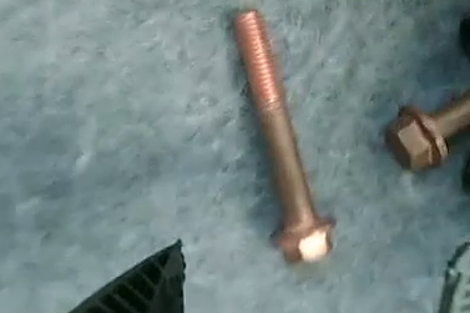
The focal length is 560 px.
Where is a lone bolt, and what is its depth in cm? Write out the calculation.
Position in the image: (274, 126)
Endpoints: (259, 13), (310, 260)
Span in pixels = sqrt((310 - 259)**2 + (260 - 13)**2) = 252 px
True span ~ 7.5 cm
Depth = focal length * true span / span in pixels = 560 * 7.5 / 252 = 16.7 cm
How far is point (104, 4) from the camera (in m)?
0.17
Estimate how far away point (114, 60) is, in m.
0.17
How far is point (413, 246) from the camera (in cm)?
17.7
